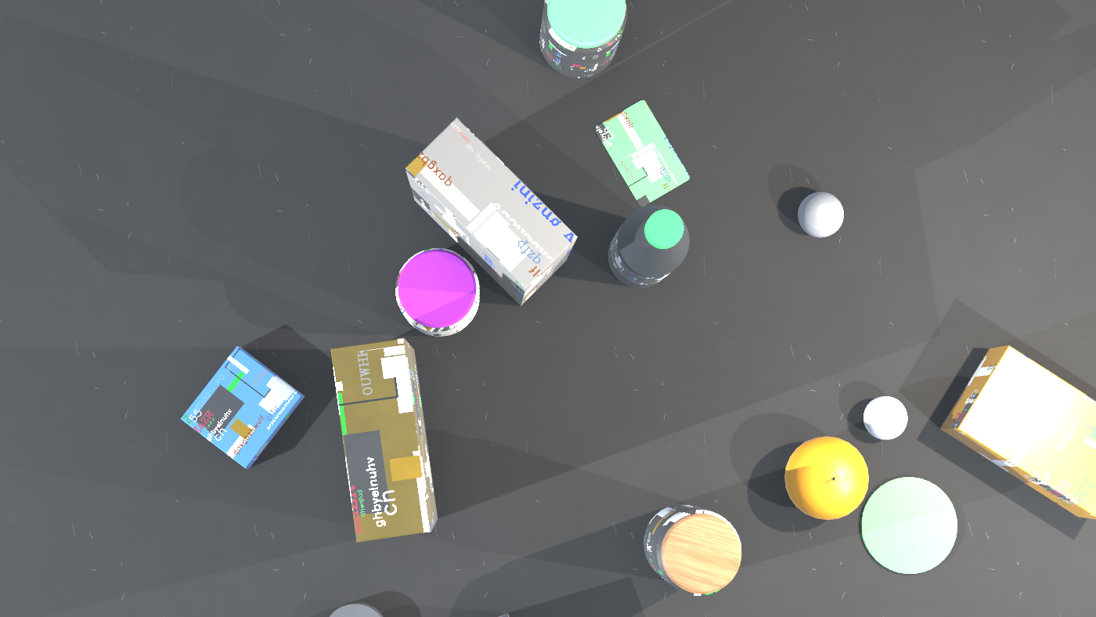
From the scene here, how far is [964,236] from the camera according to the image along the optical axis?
170.9cm

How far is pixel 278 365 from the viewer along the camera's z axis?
1679mm

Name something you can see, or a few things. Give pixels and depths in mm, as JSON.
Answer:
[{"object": "ball", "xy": [885, 417], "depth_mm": 1656}, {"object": "bottle", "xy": [648, 246], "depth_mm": 1500}]

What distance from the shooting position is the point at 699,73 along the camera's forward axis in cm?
171.1

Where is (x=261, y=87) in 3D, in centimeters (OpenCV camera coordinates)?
(-26.3, -20.4, 169.6)

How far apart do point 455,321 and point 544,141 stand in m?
0.216

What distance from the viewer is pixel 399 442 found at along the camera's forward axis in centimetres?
146.3

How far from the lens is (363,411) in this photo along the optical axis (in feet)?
4.802

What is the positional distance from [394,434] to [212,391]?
258 mm

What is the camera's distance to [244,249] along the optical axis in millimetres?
1685

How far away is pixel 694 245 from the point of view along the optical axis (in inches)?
66.93

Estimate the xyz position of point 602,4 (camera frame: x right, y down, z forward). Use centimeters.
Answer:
(4.6, -26.0, 157.2)

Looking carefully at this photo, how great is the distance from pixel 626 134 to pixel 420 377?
0.965 ft

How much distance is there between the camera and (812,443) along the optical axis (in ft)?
5.389

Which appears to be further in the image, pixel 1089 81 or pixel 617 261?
pixel 1089 81

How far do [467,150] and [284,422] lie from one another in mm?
343
